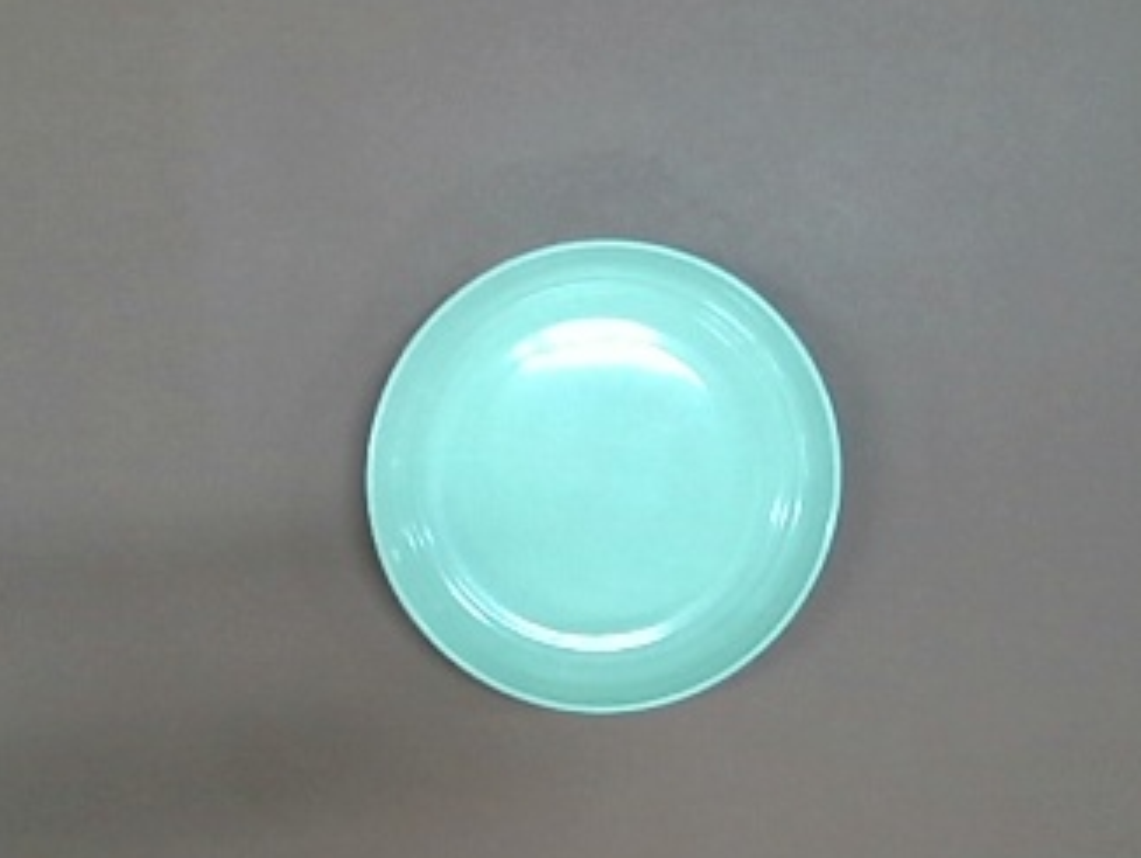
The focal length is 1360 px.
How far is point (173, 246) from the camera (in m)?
0.571
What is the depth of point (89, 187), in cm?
56.7
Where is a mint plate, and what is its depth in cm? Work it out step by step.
Location: (603, 478)
Edges: (365, 478), (841, 478)
Apparent size = 841 - 365 = 476 px
Actual size ~ 20.1 cm
Distance from the camera = focal length * actual size / apparent size = 1360 * 20.1 / 476 = 57.4 cm
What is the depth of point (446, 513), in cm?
58.6
